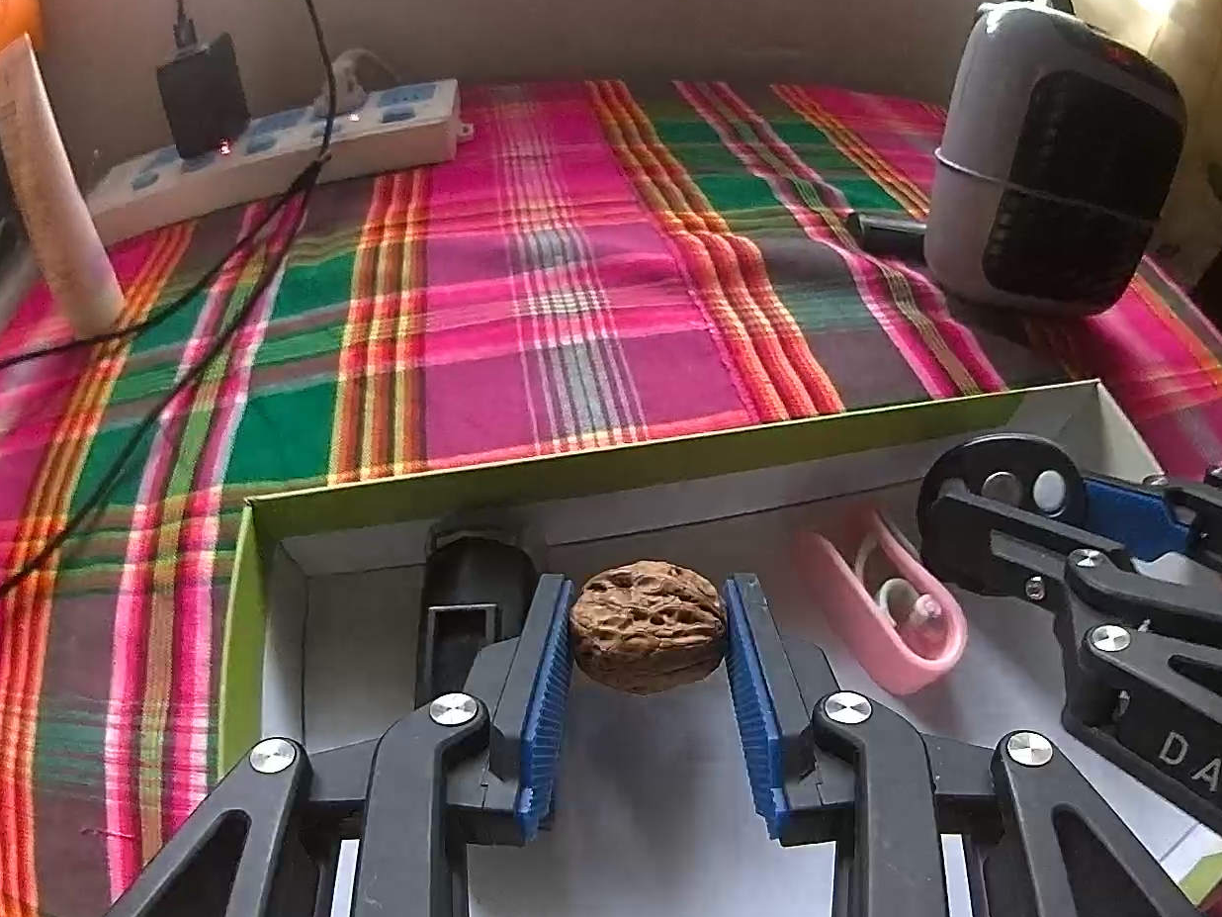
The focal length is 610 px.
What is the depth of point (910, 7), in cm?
41.8
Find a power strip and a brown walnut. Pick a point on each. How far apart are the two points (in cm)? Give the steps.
Power strip: at (397, 128), depth ~ 26.5 cm
Brown walnut: at (645, 623), depth ~ 10.6 cm
Offset across the image ~ 23.0 cm
Depth offset = 26.5 - 10.6 = 15.9 cm
Distance = sqrt(offset across the image**2 + depth offset**2) = sqrt(23.0**2 + 15.9**2) = 28.0 cm
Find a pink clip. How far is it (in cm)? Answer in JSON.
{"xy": [908, 655], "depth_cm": 11.9}
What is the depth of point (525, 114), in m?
0.34
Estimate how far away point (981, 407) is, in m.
0.15
